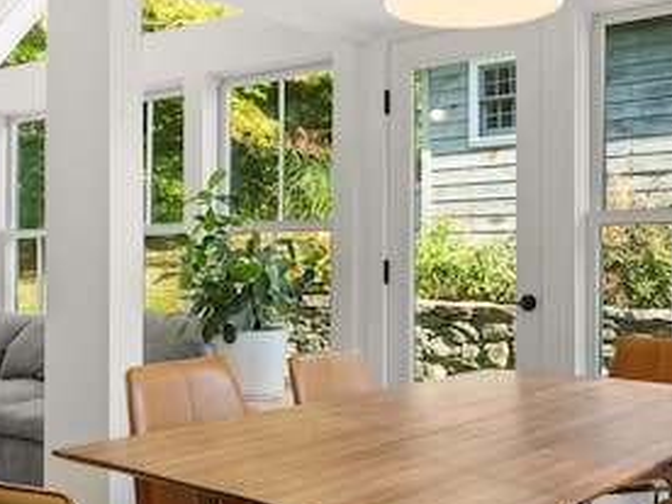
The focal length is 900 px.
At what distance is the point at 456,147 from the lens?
4145 millimetres

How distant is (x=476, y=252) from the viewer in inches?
161

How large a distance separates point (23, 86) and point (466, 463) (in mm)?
5626

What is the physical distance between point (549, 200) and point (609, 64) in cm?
62

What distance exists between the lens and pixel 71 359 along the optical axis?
10.8 ft

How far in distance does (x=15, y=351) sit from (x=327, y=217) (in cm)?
203

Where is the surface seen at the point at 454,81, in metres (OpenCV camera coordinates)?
(0.55, -0.79, 4.16)

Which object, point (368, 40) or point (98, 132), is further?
point (368, 40)

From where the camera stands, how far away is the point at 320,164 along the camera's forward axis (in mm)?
4718

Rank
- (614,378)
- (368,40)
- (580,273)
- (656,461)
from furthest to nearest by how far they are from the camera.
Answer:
(368,40)
(580,273)
(614,378)
(656,461)

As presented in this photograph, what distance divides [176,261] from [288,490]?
407 cm

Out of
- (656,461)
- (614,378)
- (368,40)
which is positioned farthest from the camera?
(368,40)

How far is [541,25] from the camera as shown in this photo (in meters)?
3.82

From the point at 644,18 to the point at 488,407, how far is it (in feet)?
6.83

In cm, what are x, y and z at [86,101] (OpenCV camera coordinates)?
(-88, -53, 326)

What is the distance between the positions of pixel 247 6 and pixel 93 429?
6.27ft

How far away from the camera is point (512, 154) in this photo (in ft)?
13.0

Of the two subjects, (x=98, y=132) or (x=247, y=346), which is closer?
(x=98, y=132)

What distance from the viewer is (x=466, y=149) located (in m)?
4.11

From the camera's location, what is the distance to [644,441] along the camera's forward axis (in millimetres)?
1863

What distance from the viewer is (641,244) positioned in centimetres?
363

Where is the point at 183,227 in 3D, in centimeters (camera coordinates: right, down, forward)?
(-87, -14, 530)

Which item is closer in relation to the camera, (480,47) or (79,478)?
(79,478)
